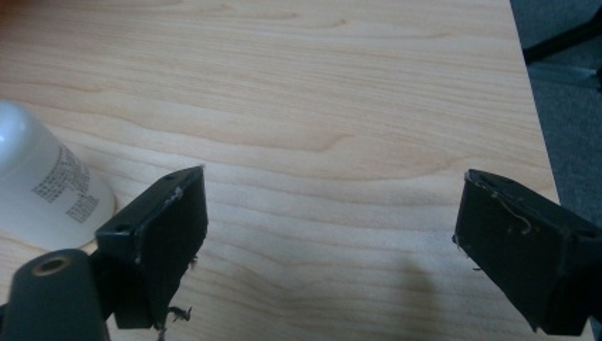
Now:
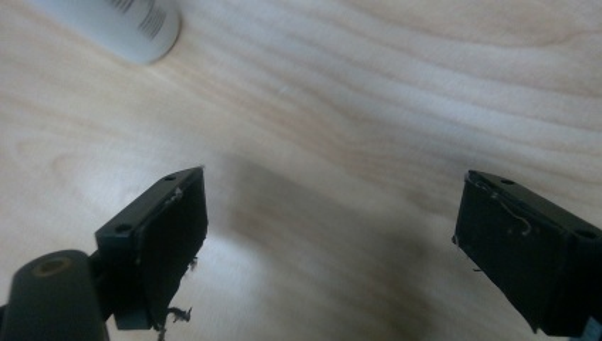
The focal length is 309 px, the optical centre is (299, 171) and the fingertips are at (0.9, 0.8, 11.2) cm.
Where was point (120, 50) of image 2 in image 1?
[47, 237]
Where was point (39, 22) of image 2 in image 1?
out of view
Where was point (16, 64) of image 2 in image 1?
out of view
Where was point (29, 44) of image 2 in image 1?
out of view
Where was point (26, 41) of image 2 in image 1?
out of view
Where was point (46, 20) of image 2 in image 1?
out of view
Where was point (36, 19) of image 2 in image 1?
out of view
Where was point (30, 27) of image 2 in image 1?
out of view
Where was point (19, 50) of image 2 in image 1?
out of view
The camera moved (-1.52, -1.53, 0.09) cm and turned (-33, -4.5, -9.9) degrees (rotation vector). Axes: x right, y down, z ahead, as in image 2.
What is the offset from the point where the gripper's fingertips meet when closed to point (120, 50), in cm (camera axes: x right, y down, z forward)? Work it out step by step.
Same point in image 1: (47, 237)
Lens distortion: small
Without the rotation = (47, 237) rotated by (33, 4.5, 9.9) degrees = (74, 10)
Shift in x = 74 - 120 = -46 px
Pixels from centre = 74 - 299 = -225 px
Depth = (focal length * move right - pixels from centre * move ahead) / shift = (309 * (-1.52) - (-225) * 0.09) / (-46) = (-469.68 - (-20.25)) / (-46) = -449.43 / (-46) = 9.8 cm
Right of the camera = (x - centre x) * depth / focal length = (120 - 299) * 9.8 / 309 = -5.7 cm
Down from the camera = (y - centre y) * depth / focal length = (50 - 171) * 9.8 / 309 = -3.8 cm
From the fingertips = (right, down, depth) - fingertips = (-5.7, -3.8, 9.8) - (0.9, 0.8, 11.2) = (-6.6, -4.6, -1.4) cm
Between the fingers? no
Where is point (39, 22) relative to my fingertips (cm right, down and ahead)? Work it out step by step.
Same point in image 1: out of view, so can't triangulate
Depth by eye ~ 11.8 cm
Right of the camera = (x - centre x) * depth / focal length = (39 - 299) * 11.8 / 309 = -9.9 cm
Down from the camera = (y - centre y) * depth / focal length = (22 - 171) * 11.8 / 309 = -5.7 cm
From the fingertips = (right, down, depth) - fingertips = (-9.9, -5.7, 11.8) - (0.9, 0.8, 11.2) = (-10.8, -6.5, 0.6) cm
Between the fingers? no
